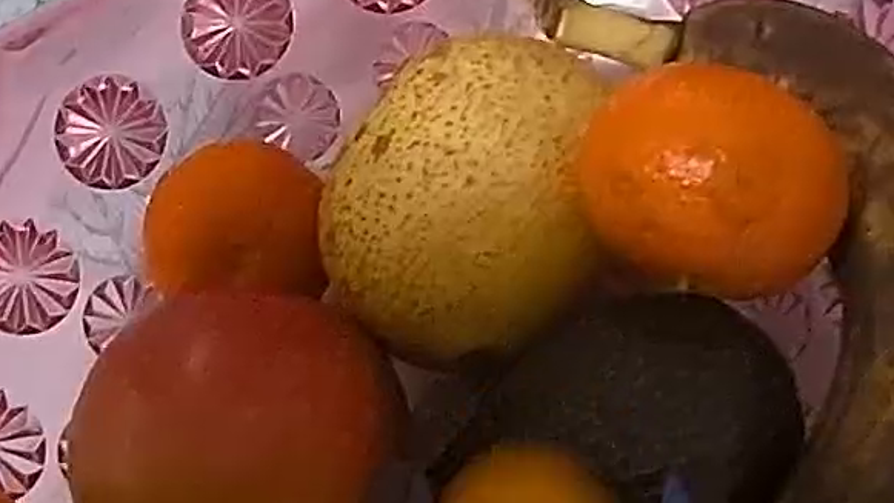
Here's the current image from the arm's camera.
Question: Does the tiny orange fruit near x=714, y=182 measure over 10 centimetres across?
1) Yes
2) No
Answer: 2

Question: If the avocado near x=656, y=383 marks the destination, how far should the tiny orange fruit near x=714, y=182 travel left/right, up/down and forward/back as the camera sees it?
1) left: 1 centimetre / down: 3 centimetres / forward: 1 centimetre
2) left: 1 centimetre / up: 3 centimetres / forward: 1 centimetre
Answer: 1

